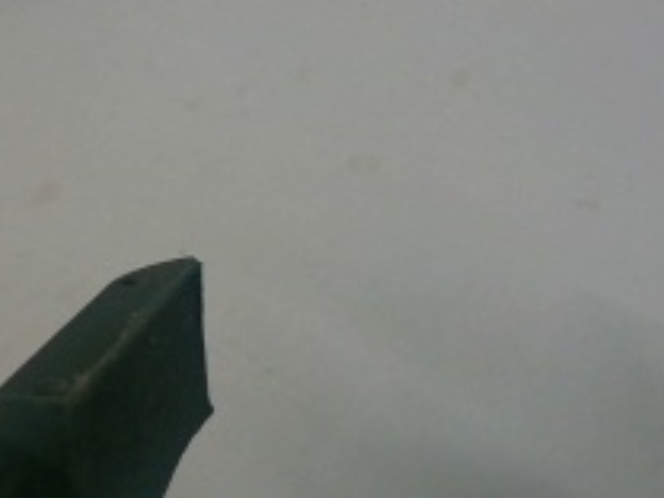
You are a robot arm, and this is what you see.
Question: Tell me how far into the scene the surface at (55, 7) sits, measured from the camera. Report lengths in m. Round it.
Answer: 0.26 m

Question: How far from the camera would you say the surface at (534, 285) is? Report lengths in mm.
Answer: 152 mm

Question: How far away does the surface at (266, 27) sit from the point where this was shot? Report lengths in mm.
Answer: 233 mm

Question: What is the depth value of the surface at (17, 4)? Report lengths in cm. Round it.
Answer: 27 cm

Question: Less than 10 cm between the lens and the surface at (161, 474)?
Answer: Yes

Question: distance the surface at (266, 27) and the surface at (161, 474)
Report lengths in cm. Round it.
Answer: 18 cm

